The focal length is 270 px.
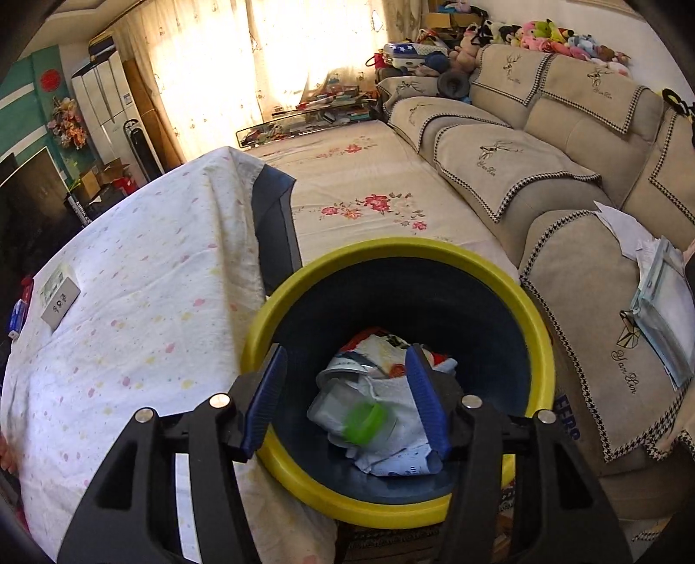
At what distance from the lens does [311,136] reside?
6.284ft

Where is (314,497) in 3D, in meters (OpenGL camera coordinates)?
(-0.018, -0.124, -0.118)

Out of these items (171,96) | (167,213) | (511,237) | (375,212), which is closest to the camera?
(167,213)

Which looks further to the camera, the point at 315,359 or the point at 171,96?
the point at 171,96

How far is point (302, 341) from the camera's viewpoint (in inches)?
9.75

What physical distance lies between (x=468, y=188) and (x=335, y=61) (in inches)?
80.57

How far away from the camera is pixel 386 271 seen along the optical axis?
252 millimetres

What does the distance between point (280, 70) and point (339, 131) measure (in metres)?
0.963

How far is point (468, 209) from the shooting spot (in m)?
0.997

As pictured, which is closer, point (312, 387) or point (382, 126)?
point (312, 387)

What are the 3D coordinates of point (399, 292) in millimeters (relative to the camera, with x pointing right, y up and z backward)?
(54, -8, -264)

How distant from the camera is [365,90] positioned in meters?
2.076

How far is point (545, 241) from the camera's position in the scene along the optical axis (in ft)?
1.800

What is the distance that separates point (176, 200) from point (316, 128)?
211.5cm

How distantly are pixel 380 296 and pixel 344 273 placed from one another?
47 mm

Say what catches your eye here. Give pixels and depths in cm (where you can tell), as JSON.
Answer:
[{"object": "beige sofa", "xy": [565, 173]}, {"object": "yellow-rimmed dark bin", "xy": [391, 249], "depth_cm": 24.1}, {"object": "green cap", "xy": [364, 423], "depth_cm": 23.4}]

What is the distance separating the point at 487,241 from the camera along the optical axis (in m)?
0.861

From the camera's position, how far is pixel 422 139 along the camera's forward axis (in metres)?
1.216
